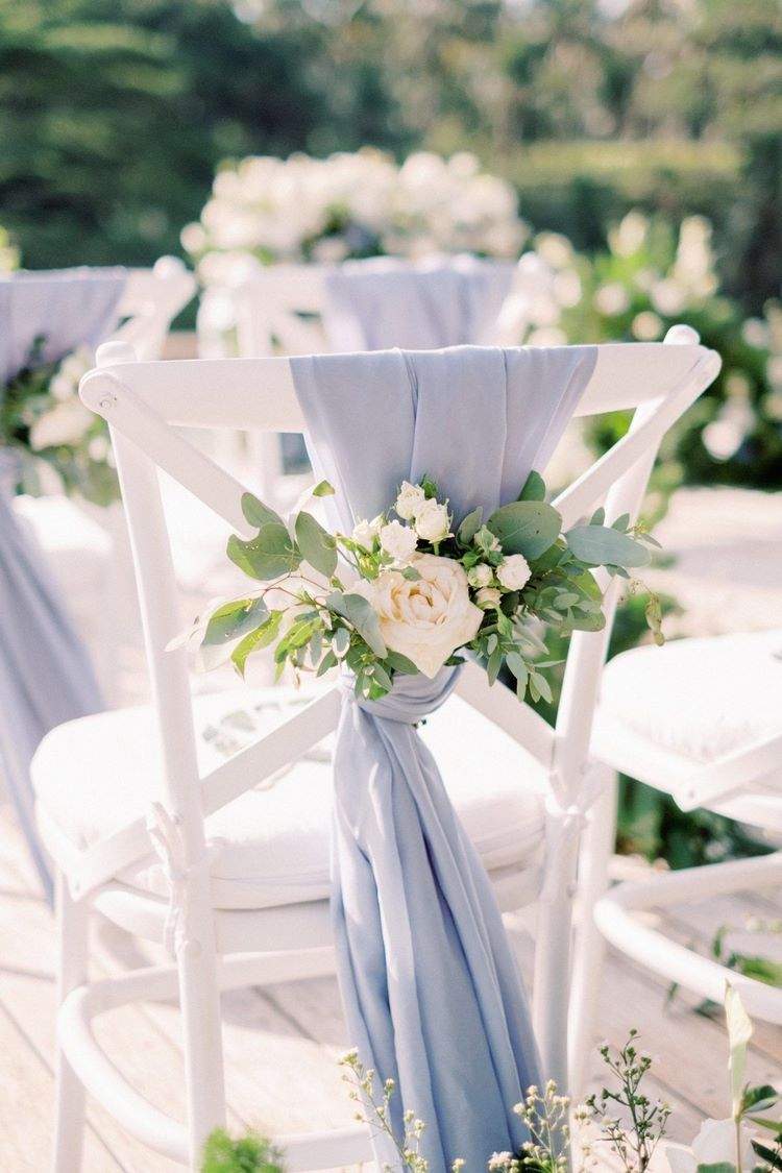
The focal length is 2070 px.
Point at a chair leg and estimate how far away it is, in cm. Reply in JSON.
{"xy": [589, 931], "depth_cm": 184.1}
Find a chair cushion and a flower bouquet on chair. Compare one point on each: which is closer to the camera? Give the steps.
Chair cushion: at (278, 809), depth ~ 151.3 cm
Flower bouquet on chair: at (417, 588), depth ~ 134.8 cm
Comparison: 134.8 < 151.3
Answer: flower bouquet on chair
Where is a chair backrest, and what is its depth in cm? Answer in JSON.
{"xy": [278, 407], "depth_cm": 136.4}
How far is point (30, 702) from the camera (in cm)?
227.5
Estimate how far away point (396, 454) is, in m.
1.38
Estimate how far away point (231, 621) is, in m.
1.34
